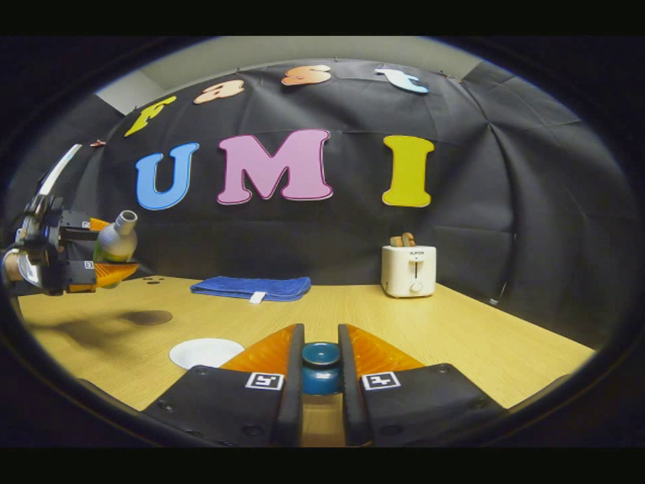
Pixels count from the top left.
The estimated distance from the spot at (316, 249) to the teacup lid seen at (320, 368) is 52.9 cm.
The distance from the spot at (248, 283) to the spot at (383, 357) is 55.9 cm.
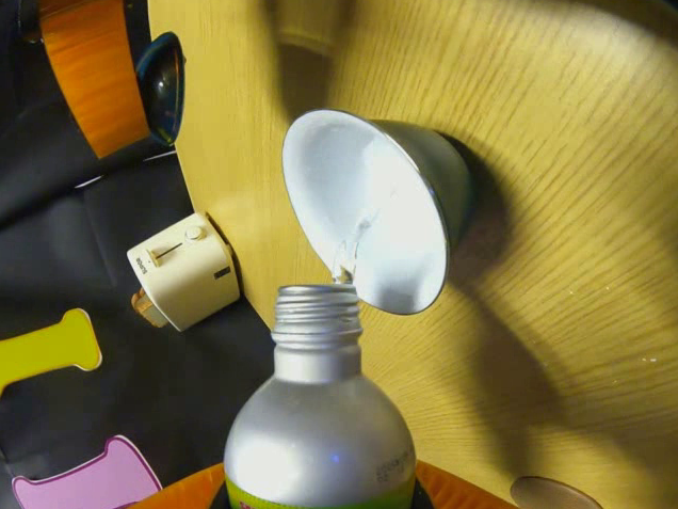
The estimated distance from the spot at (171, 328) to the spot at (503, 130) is 62.4 cm.
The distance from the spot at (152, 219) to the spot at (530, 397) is 80.1 cm.
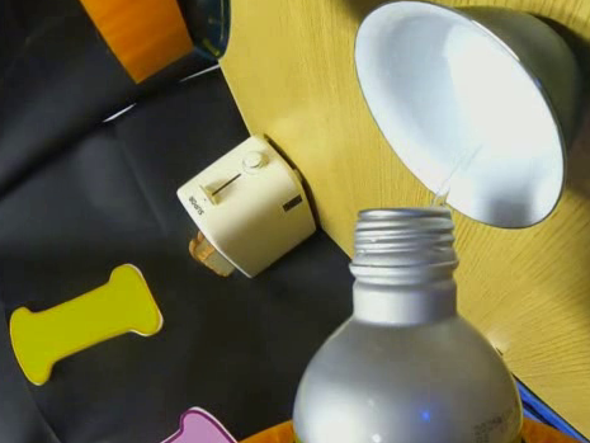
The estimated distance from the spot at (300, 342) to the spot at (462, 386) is 51.4 cm.
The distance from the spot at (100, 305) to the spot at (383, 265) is 67.1 cm.
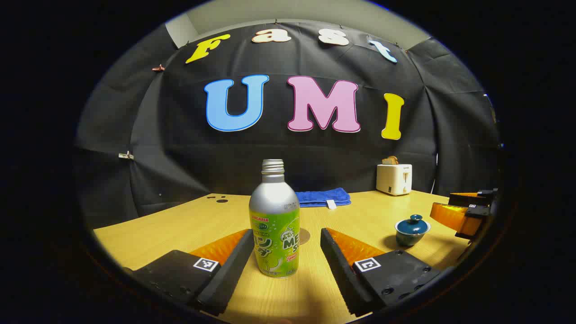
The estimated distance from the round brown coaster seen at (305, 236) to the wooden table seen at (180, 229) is 32.0 cm.
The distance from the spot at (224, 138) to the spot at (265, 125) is 18.9 cm.
